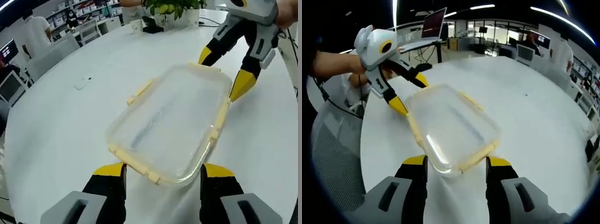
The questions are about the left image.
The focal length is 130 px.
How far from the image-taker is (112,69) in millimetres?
404

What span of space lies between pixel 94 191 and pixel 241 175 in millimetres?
178

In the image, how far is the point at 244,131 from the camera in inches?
6.90

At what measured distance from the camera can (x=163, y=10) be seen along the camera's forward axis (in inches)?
19.54

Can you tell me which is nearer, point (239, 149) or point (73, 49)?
point (239, 149)

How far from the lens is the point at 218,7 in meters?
2.148

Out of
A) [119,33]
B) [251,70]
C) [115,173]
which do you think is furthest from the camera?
[119,33]

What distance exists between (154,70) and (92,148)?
0.806 ft

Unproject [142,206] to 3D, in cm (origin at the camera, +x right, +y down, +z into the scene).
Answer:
(-1.2, 12.4, 14.2)

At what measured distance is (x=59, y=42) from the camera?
0.727 meters

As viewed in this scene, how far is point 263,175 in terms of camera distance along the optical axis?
0.119 m

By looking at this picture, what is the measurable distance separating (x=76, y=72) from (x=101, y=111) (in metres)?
0.328

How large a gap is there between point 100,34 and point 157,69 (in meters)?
3.120

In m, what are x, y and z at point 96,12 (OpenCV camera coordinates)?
(-2.218, -3.795, 3.826)

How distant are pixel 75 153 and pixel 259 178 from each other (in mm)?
310

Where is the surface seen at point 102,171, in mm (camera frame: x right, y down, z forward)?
(-38, 47, 93)

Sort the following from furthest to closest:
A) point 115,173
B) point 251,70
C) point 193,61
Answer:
1. point 193,61
2. point 251,70
3. point 115,173

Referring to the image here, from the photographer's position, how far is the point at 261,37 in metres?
0.103

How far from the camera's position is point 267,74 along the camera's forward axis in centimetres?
24.6

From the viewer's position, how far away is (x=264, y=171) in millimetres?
122

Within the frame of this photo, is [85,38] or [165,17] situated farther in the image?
[85,38]

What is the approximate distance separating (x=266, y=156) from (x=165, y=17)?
0.805 m

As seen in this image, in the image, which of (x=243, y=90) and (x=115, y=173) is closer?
(x=115, y=173)
